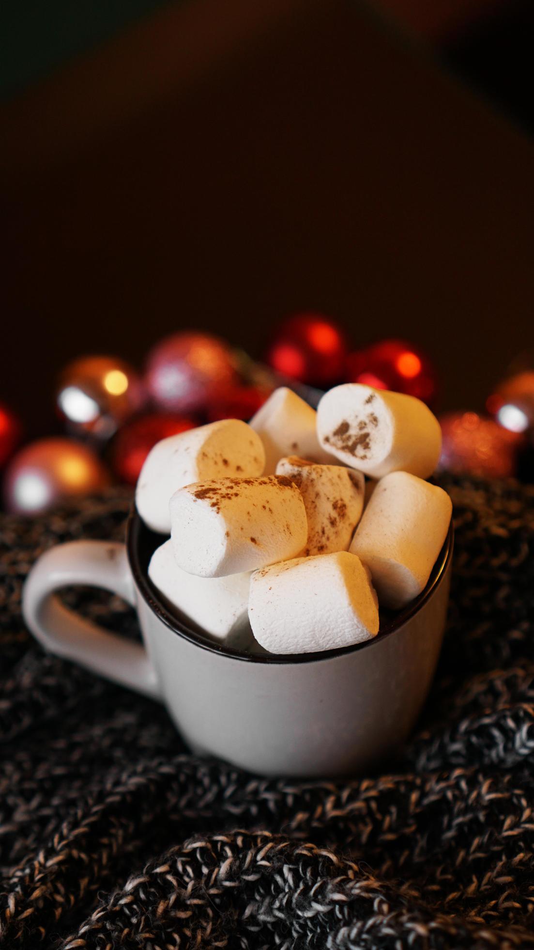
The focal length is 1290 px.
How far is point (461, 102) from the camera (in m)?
0.660
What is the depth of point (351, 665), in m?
0.328
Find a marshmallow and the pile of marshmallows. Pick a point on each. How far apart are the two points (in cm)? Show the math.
Marshmallow: at (402, 536), depth ≈ 32.8 cm
Pile of marshmallows: at (298, 517), depth ≈ 32.9 cm
Difference in the image plane ≈ 2.7 cm
Depth difference = 32.9 - 32.8 = 0.1 cm
Total distance = √(difference in the image plane² + depth difference²) = √(2.7² + 0.1²) = 2.7 cm
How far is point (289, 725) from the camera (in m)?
0.348
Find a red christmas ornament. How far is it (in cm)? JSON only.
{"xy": [394, 369], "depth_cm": 45.7}
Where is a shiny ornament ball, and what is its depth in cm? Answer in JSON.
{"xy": [188, 372], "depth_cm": 49.1}
